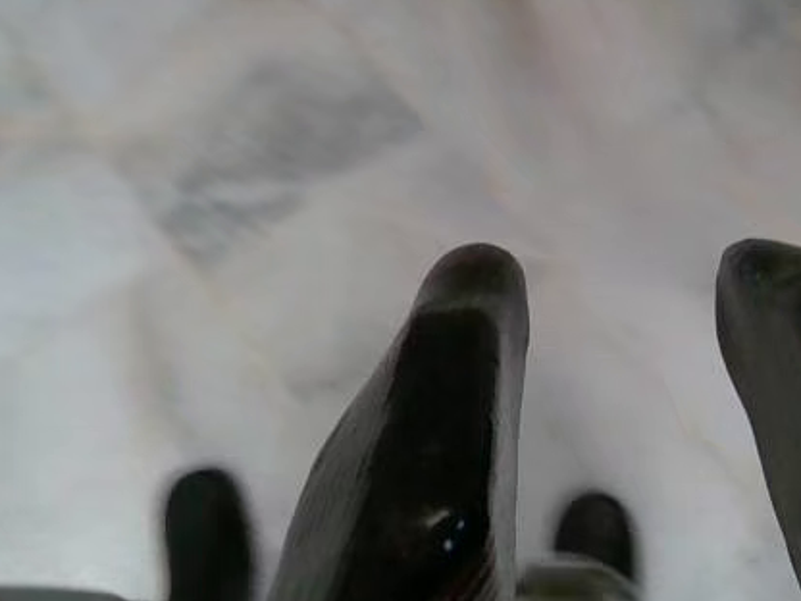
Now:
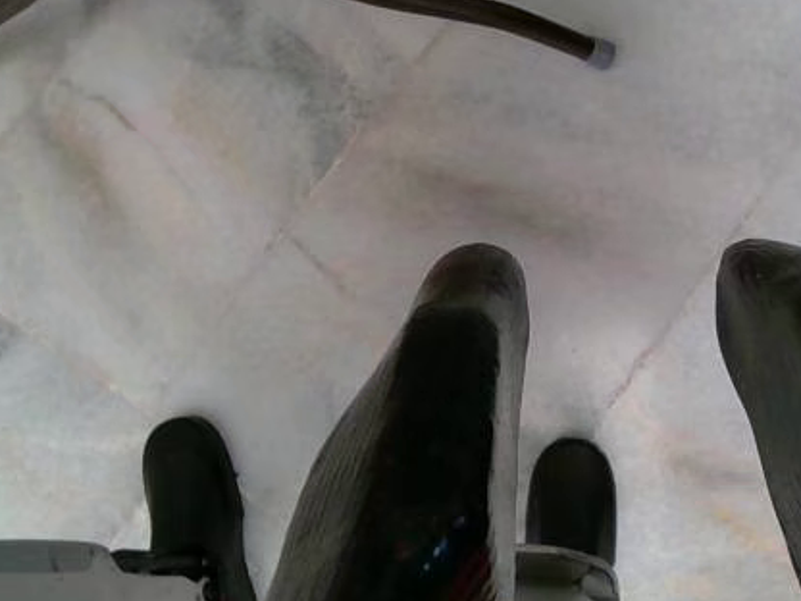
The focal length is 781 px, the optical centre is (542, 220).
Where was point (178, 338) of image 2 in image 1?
[570, 166]
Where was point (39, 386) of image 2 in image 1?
[431, 176]
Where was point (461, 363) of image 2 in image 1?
on the gripper
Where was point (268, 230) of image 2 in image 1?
[678, 88]
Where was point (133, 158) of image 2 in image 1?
out of view
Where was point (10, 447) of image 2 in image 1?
[393, 224]
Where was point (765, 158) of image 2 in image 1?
out of view
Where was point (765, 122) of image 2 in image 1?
out of view
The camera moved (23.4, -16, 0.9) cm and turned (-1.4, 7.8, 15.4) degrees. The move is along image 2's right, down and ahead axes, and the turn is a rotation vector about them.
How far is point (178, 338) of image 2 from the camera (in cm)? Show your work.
In image 1: (570, 166)
Lens distortion: small
Corrected for the turn = (570, 166) rotated by (1.4, -7.8, -15.4) degrees = (447, 155)
Disparity in x = 447 - 178 = 269 px
Pixels from centre = 447 - 542 = -95 px
Depth = (focal length * move right - pixels from centre * move ahead) / disparity = (781 * 23.4 - (-95) * 0.9) / 269 = (18275.4 - (-85.5)) / 269 = 18360.9 / 269 = 68.3 cm
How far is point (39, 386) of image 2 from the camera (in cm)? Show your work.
In image 1: (431, 176)
Lens distortion: small
Corrected for the turn = (431, 176) rotated by (1.4, -7.8, -15.4) degrees = (310, 202)
Disparity in x = 310 - 39 = 271 px
Pixels from centre = 310 - 542 = -232 px
Depth = (focal length * move right - pixels from centre * move ahead) / disparity = (781 * 23.4 - (-232) * 0.9) / 271 = (18275.4 - (-208.8)) / 271 = 18484.2 / 271 = 68.2 cm
